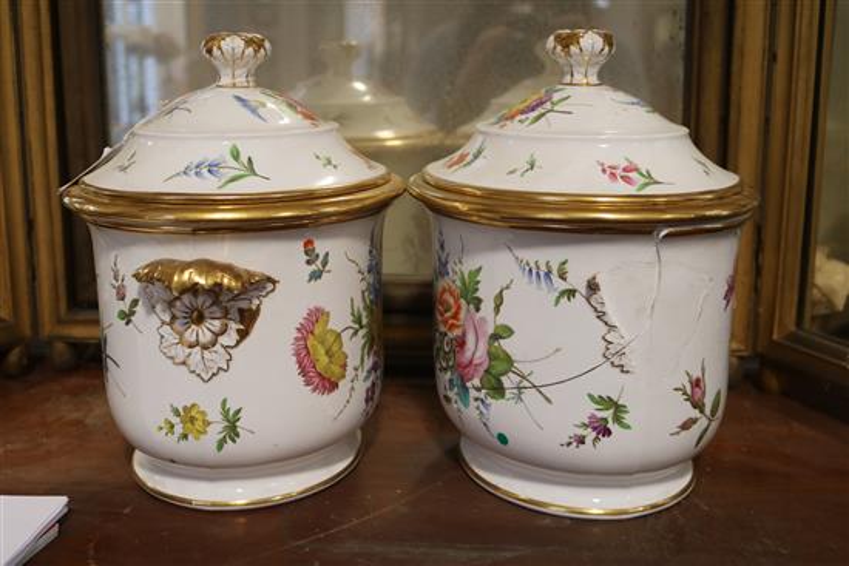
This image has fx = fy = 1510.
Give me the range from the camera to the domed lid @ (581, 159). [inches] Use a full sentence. The domed lid @ (581, 159) appears at a camera distance of 39.0 inches.
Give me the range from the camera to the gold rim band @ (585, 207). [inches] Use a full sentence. The gold rim band @ (585, 207) appears at a camera distance of 37.8 inches.
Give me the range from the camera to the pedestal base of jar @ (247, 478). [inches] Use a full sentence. The pedestal base of jar @ (247, 478) appears at a camera distance of 41.5 inches.
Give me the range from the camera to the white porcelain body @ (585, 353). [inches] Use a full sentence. The white porcelain body @ (585, 353) appears at a camera distance of 39.1 inches.
